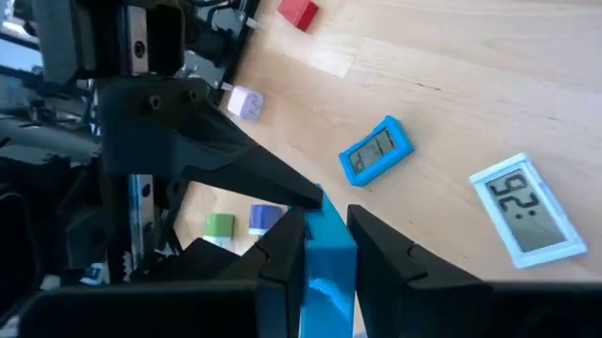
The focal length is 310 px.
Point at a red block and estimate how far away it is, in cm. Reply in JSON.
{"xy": [302, 15], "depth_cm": 37.3}
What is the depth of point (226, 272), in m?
0.062
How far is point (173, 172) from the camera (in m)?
0.114
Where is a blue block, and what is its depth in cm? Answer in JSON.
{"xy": [331, 247], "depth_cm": 8.3}
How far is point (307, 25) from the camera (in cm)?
38.3
